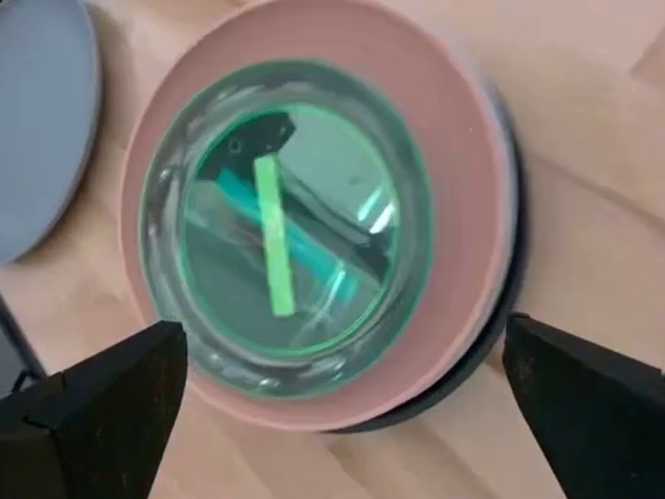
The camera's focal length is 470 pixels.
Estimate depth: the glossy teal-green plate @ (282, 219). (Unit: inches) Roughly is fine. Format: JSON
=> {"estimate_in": 9}
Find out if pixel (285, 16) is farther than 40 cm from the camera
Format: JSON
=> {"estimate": false}
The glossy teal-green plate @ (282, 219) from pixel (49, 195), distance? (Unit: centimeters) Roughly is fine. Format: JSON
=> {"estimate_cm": 28}
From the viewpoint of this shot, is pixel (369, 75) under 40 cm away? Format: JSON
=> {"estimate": true}
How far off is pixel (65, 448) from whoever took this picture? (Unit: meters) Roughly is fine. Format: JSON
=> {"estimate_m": 0.06}
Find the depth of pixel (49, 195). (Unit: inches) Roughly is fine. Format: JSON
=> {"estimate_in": 15}
